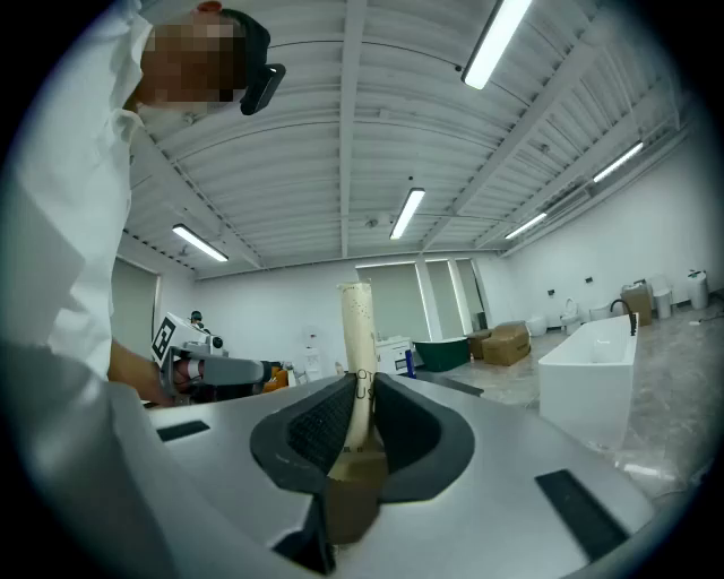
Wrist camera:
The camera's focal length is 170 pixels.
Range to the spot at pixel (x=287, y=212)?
Measured from the camera, the spot at pixel (x=287, y=212) is 2332 mm away.

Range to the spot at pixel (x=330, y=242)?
Measured from the camera, the spot at pixel (x=330, y=242) is 3451 mm away.

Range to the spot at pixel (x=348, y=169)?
Measured from the camera, the spot at pixel (x=348, y=169) is 1609 mm away.

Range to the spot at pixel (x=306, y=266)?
Measured from the camera, the spot at pixel (x=306, y=266) is 3837 mm away.

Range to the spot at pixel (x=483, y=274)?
Measured from the camera, the spot at pixel (x=483, y=274) is 4421 mm away.

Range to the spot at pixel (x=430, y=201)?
Measured from the camera, the spot at pixel (x=430, y=201) is 2602 mm away.

